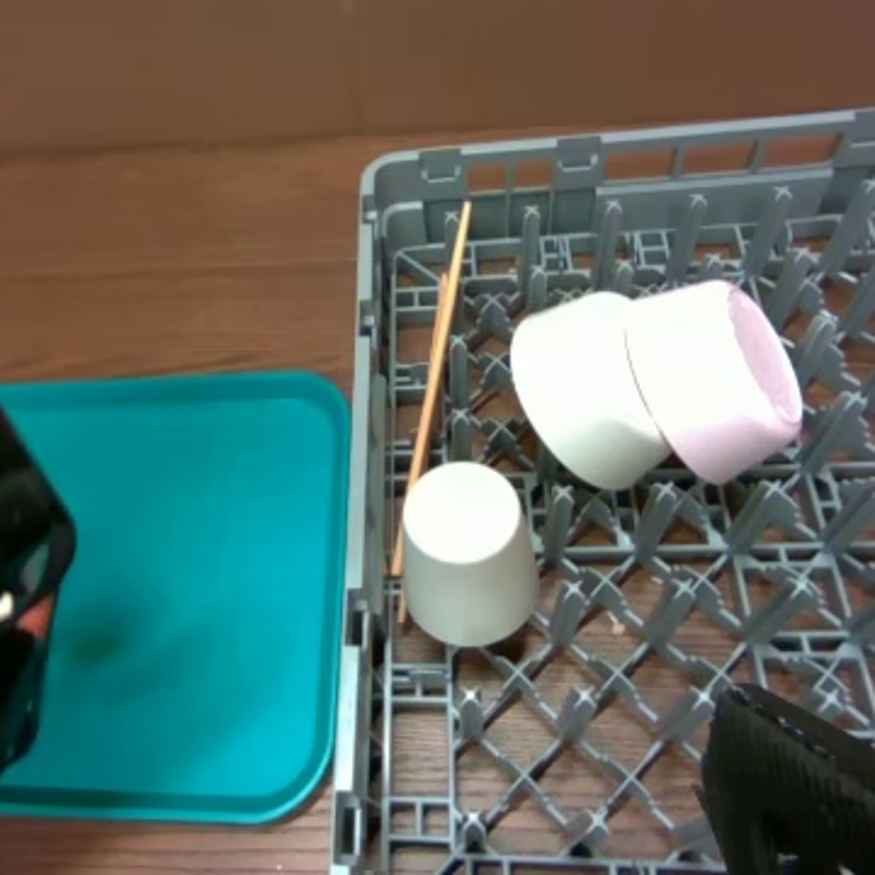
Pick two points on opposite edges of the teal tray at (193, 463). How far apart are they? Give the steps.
Physical span ≈ 30.1 cm
Edges: (144, 817), (168, 380)
Span in the image = √((168 − 144)² + (817 − 380)²) = 438 px
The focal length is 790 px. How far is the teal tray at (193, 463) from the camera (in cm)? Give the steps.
Depth = focal length × physical span ÷ span in the image = 790 × 30.1 ÷ 438 = 54.3 cm
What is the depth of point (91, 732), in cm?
48.1
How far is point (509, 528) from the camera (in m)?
0.37
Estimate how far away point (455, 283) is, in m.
0.51
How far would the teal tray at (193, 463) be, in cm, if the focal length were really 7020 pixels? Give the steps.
Depth = focal length × physical span ÷ span in the image = 7020 × 30.1 ÷ 438 = 482.4 cm
